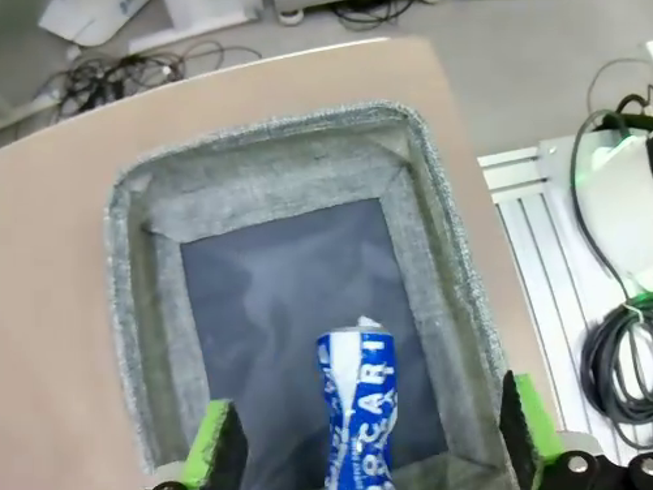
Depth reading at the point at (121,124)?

40.2 centimetres

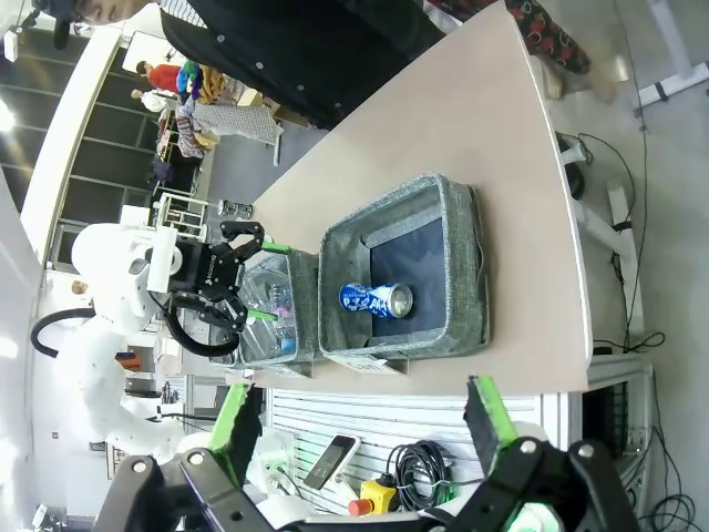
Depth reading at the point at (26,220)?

425.3 centimetres

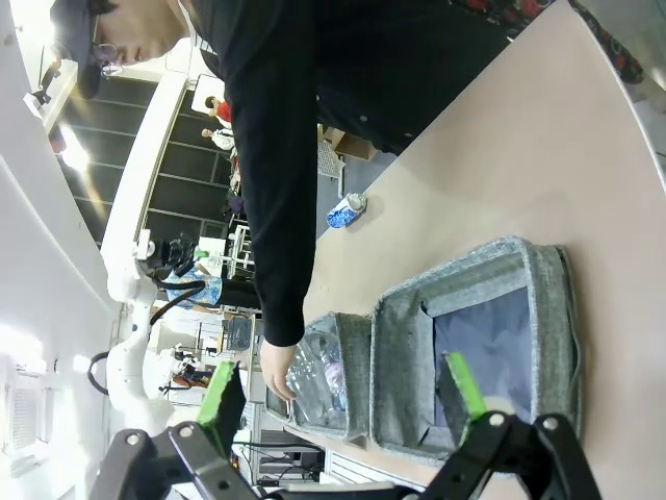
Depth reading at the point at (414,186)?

65.7 centimetres

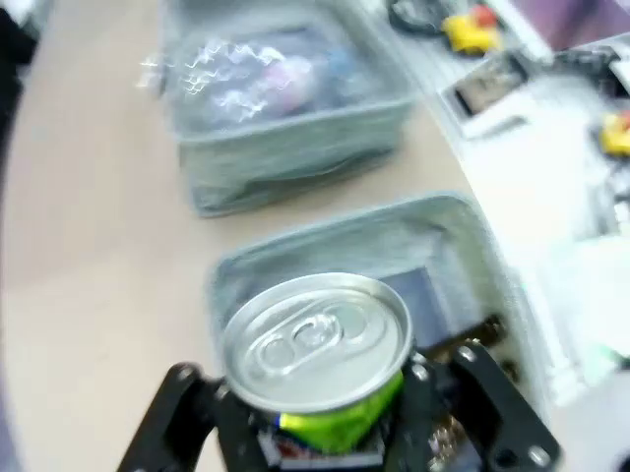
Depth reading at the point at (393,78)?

32.3 centimetres

